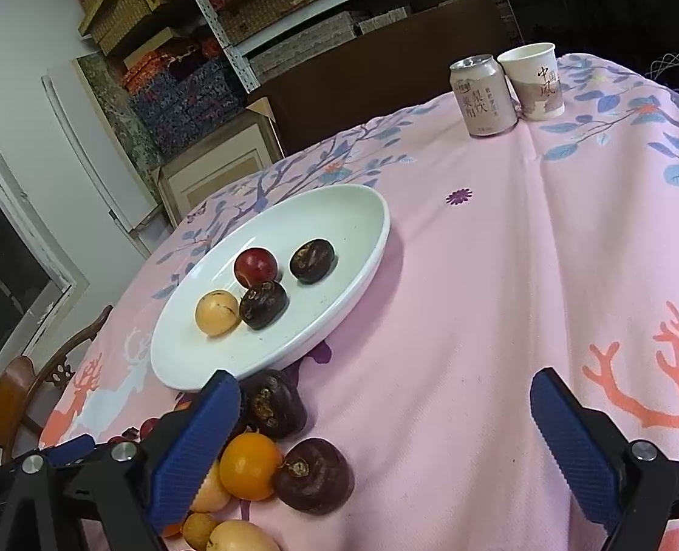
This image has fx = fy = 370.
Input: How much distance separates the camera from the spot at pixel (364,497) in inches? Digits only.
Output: 6.5
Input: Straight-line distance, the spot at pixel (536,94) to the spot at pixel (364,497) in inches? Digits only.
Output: 16.6
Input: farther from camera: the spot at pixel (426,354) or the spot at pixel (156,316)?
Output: spot at pixel (156,316)
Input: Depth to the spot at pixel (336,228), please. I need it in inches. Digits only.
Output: 14.6
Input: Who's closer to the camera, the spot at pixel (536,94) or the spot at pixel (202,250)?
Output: spot at pixel (536,94)
